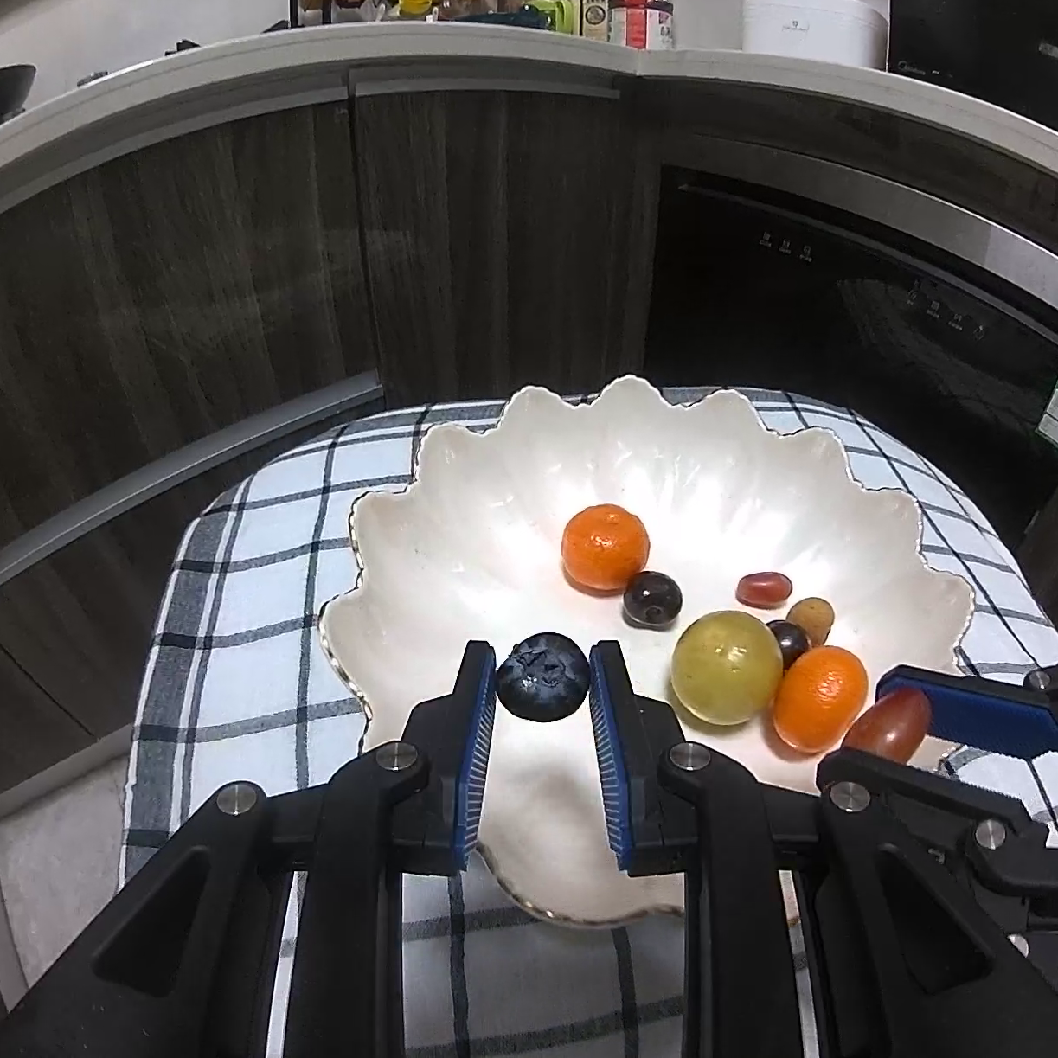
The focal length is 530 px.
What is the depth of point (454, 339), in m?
0.606
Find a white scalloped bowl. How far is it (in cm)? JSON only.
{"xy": [458, 555], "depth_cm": 26.2}
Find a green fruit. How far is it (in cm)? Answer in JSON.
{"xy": [727, 665], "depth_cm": 18.8}
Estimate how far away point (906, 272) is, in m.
0.402
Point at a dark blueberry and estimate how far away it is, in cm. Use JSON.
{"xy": [545, 676], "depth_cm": 11.4}
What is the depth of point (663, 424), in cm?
30.5
